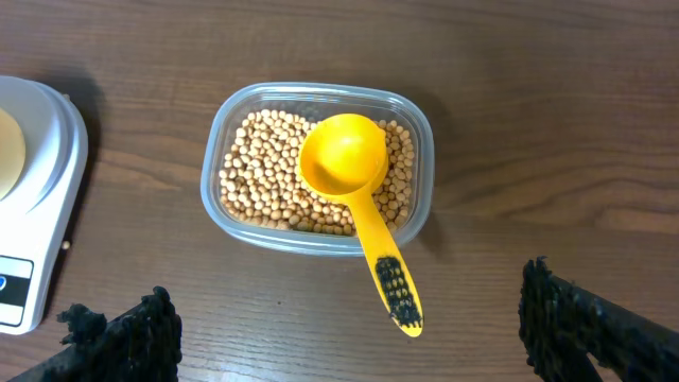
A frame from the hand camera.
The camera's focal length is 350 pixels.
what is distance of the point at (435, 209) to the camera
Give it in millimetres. Approximately 297 millimetres.
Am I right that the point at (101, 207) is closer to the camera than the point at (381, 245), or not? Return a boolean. false
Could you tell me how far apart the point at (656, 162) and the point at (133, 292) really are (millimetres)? approx 466 millimetres
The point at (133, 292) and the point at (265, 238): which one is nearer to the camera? The point at (265, 238), it seems.
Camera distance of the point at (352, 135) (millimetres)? About 258 millimetres.
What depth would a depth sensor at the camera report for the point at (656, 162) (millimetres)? Close to 293 millimetres.
